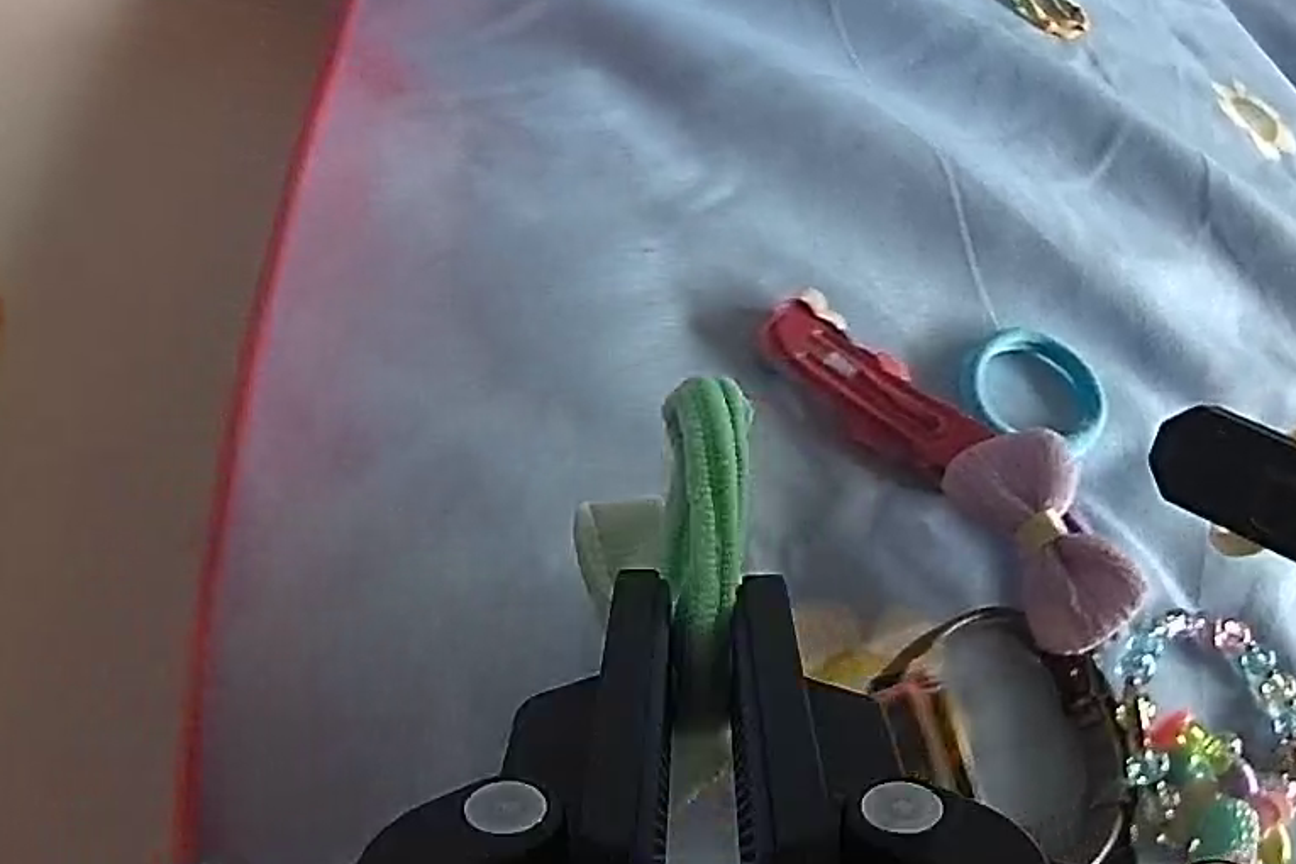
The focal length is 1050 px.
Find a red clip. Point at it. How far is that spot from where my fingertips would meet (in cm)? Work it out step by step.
Where the fingertips would meet: at (692, 615), depth ≈ 13.1 cm
Red clip: at (888, 414), depth ≈ 21.7 cm
Ahead = object depth - fingertip depth = 21.7 - 13.1 = 8.6 cm
Right of the fingertips ≈ 4.1 cm
Down from the fingertips ≈ -2.0 cm
Distance = √(ahead² + right² + down²) = √(8.6² + 4.1² + (-2.0)²) = 9.7 cm
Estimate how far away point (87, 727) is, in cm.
13.2
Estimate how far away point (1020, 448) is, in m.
0.206
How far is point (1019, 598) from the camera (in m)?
0.197
